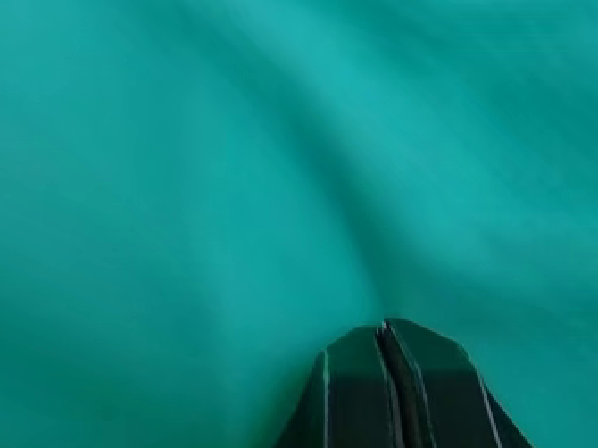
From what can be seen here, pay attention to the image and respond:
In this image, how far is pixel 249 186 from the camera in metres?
0.105

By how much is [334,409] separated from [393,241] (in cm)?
3.7

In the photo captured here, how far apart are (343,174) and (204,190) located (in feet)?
0.069

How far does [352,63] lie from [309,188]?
0.087 feet

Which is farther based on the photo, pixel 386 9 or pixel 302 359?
pixel 386 9

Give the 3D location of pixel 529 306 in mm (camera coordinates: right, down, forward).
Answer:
(32, 11, 95)

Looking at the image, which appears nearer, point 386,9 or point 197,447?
point 197,447

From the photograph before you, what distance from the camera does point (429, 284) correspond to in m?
0.098

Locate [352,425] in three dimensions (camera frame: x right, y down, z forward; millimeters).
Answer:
(5, 20, 67)

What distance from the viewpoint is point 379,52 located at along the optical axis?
0.122m

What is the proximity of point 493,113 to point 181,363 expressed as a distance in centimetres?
6.6

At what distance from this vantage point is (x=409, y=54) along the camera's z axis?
123 millimetres

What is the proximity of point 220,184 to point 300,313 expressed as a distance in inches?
0.91

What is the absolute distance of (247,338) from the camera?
0.091 meters

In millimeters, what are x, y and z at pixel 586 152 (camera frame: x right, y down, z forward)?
(47, -12, 112)

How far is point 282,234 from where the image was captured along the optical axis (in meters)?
0.102

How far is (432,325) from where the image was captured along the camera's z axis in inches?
3.74

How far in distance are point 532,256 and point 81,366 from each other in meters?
0.063

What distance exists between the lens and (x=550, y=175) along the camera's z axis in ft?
0.361

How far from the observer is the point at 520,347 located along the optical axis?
9.3cm
